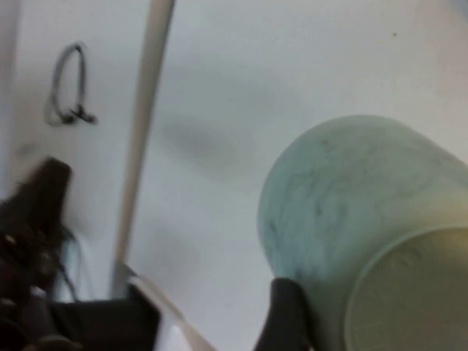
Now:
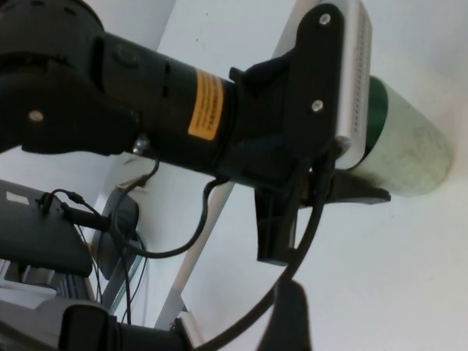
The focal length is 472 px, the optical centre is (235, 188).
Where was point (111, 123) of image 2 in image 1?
moved
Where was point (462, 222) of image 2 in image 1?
[378, 92]
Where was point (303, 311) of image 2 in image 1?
on the gripper
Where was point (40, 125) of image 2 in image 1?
moved
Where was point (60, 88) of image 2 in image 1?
moved
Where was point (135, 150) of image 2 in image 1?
moved
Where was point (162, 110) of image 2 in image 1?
moved
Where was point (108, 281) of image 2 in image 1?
hidden
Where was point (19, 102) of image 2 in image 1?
moved
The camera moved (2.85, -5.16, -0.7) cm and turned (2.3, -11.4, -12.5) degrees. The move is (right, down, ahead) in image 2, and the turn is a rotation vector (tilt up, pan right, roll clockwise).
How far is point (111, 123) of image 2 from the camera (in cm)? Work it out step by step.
In image 1: it moved, so can't triangulate
Estimated depth ≈ 23.5 cm
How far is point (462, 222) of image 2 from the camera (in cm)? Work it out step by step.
In image 1: (378, 92)
Lens distortion: small
Corrected for the turn = (378, 92) rotated by (-2.3, 11.4, 12.5) degrees = (504, 150)
Disparity in y = 150 - 222 = -72 px
Pixels from centre = 150 - 188 = -38 px
Depth = (focal length · move down - pixels from centre · move ahead) / disparity = (472 · (-5.16) - (-38) · (-0.7)) / (-72) = (-2435.52 - 26.6) / (-72) = -2462.12 / (-72) = 34.2 cm
